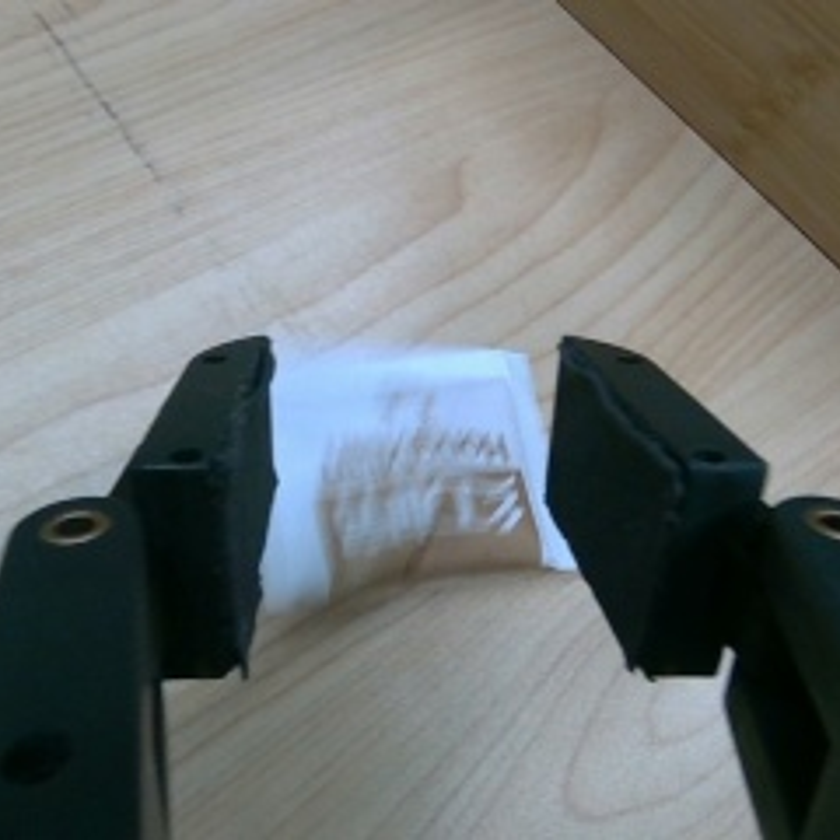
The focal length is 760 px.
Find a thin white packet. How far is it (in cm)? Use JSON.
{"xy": [407, 428], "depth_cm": 16.1}
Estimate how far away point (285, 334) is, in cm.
16.6
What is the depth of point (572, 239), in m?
0.190
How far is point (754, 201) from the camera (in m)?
0.205
